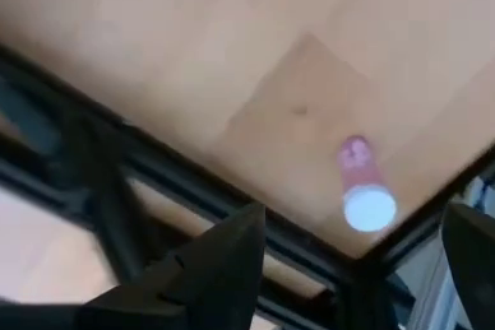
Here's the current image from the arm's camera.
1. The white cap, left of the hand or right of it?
Right.
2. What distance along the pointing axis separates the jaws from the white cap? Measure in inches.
3.9 inches.
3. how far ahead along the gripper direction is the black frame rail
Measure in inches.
3.7 inches.
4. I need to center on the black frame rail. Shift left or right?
Left.
